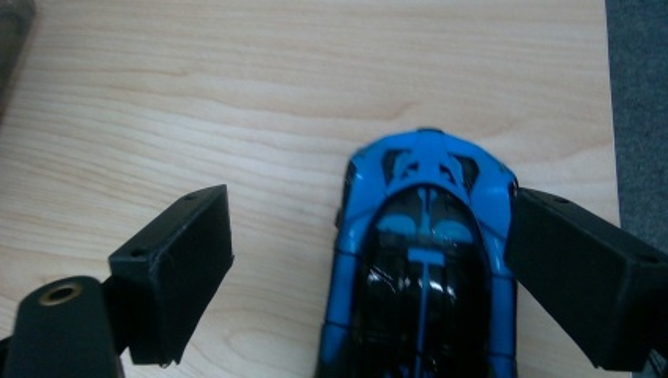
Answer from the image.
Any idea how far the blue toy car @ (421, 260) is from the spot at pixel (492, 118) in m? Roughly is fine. 0.09 metres
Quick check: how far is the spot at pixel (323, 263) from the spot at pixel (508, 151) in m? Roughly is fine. 0.10 metres
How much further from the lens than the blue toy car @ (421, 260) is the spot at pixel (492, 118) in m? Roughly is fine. 0.05 metres
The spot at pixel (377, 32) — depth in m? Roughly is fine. 0.20 metres
